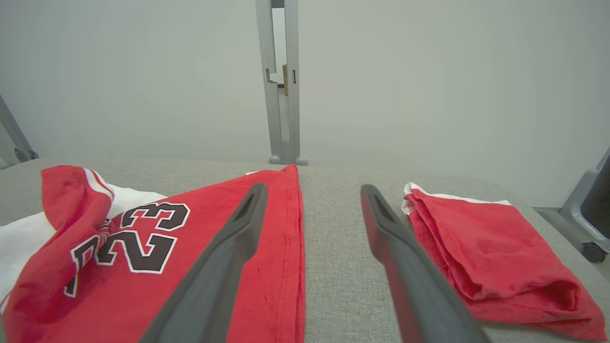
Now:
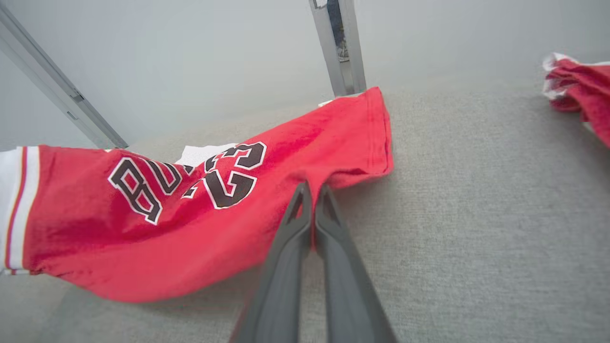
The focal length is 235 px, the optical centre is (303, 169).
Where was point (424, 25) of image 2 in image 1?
[350, 120]
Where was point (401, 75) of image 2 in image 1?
[328, 152]
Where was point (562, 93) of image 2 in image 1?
[409, 212]
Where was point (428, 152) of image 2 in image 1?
[317, 239]
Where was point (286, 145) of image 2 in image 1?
[208, 209]
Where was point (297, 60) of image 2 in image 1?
[243, 118]
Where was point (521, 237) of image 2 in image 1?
[357, 321]
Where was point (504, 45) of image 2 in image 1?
[405, 149]
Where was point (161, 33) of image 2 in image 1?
[113, 57]
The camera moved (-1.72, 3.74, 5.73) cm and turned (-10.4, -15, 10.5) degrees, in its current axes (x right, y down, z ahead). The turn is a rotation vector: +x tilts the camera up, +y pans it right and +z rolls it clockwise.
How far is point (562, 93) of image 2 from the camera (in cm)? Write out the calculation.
Match in image 1: (409, 212)
Lens distortion: too large to triangulate
Depth by eye: about 18.5 cm
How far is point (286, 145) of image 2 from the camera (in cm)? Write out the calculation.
Match in image 1: (208, 209)
Lens distortion: small
With the camera's turn undone = (208, 209) rotated by (10.4, 15, -10.5) degrees = (279, 175)
Disparity in y = 175 - 145 = 30 px
Pixels from centre = 175 - 169 = 6 px
Depth = (focal length * move down - pixels from centre * move ahead) / disparity = (235 * 3.74 - 6 * 5.73) / 30 = (878.9 - 34.38) / 30 = 844.52 / 30 = 28.2 cm
